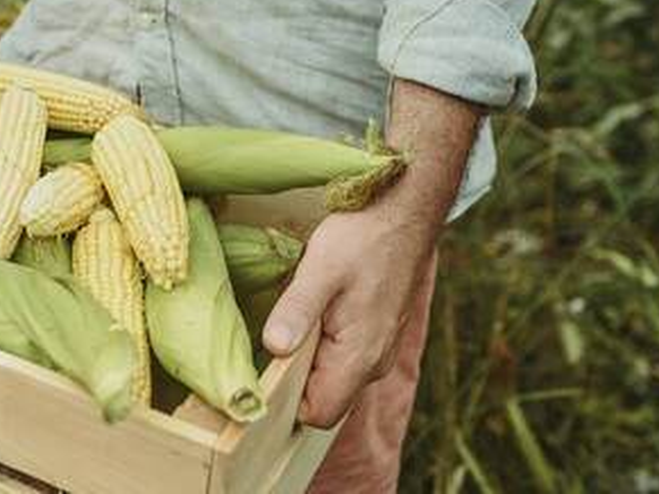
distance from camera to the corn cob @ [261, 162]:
41.2 in.
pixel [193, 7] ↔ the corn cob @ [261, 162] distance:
8.9 in.
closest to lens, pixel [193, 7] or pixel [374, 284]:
Pixel [374, 284].
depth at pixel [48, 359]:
36.9 in.
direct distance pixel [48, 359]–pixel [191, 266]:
4.6 in.
